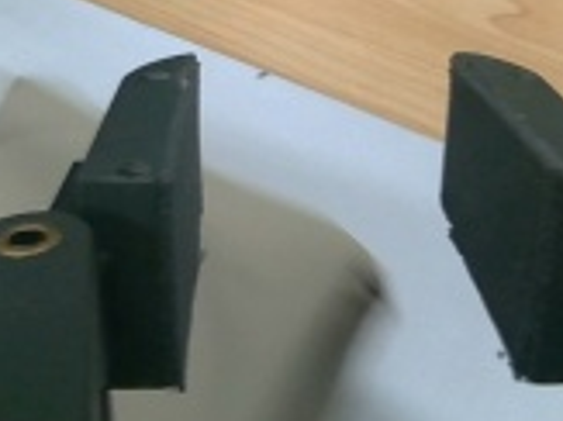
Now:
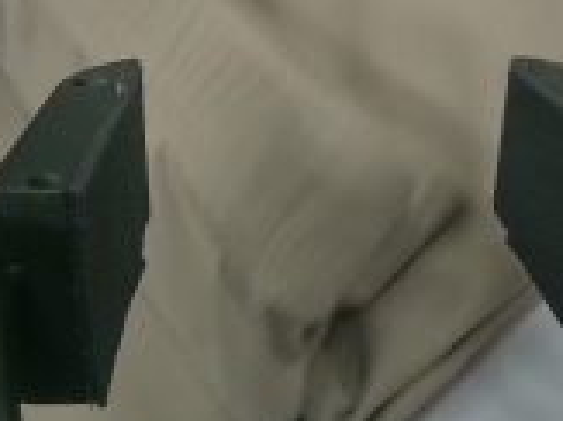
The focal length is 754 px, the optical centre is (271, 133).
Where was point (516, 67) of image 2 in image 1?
on the gripper
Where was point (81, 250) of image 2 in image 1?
on the gripper
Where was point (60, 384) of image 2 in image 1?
on the gripper
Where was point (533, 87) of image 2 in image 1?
on the gripper
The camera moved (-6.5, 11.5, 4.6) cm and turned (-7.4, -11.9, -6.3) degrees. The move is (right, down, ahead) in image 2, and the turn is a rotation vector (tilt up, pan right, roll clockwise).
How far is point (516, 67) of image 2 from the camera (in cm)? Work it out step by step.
In image 1: it moves with the camera, so can't triangulate
Depth by eye ~ 9.9 cm
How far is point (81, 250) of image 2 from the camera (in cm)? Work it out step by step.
In image 1: it moves with the camera, so can't triangulate
Depth by eye ~ 7.4 cm
